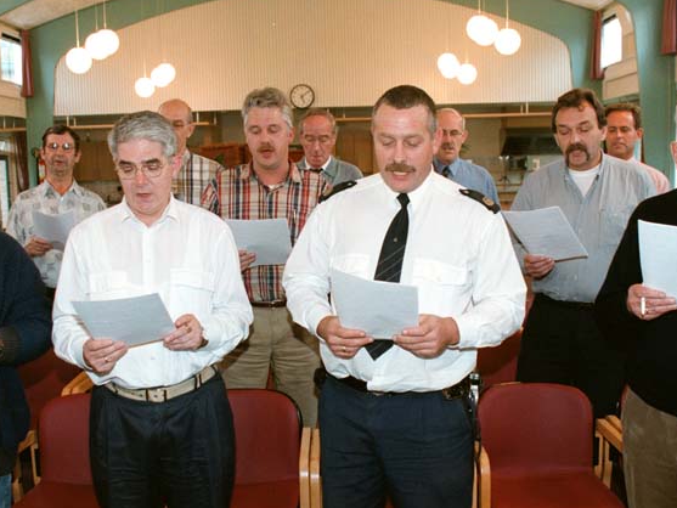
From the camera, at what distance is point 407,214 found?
214 cm

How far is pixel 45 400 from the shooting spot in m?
3.46

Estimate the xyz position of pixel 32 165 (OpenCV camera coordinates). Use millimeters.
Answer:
(-6292, -1808, 14035)

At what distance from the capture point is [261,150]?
3.15 metres

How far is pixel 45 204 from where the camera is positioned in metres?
4.09

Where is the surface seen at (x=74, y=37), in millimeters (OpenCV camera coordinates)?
(-5071, -4168, 13183)

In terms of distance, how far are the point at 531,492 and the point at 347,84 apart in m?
11.4

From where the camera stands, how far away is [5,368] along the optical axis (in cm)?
209

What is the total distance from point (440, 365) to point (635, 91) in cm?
1086

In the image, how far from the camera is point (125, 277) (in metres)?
2.11

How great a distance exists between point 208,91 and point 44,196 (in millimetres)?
9581

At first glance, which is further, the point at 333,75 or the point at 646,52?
the point at 333,75

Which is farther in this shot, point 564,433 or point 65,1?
point 65,1

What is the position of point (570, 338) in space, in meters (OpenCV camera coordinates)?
(1.02, 0.37, 3.03)

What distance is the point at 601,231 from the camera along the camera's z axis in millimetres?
3116

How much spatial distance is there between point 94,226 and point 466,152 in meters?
12.4

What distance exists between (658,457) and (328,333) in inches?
41.6

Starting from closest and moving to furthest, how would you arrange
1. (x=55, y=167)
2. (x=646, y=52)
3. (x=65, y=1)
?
1. (x=55, y=167)
2. (x=646, y=52)
3. (x=65, y=1)

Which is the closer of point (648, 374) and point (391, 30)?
point (648, 374)

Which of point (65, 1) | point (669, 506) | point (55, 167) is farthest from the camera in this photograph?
point (65, 1)

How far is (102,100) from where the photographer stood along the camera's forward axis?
1354 centimetres

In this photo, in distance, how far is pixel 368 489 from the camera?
209cm

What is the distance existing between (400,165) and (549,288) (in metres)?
1.35
